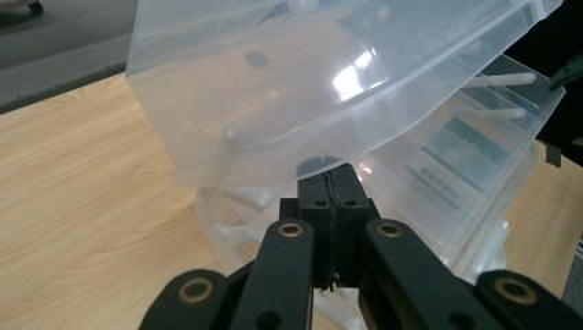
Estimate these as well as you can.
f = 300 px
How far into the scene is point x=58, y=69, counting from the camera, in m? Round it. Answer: 1.22m
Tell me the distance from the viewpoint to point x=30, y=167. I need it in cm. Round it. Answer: 33cm
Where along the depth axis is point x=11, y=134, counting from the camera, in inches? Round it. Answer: 14in
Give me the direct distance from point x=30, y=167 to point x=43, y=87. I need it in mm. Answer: 1112mm
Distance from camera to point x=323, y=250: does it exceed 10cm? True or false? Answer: false
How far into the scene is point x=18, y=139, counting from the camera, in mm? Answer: 344mm
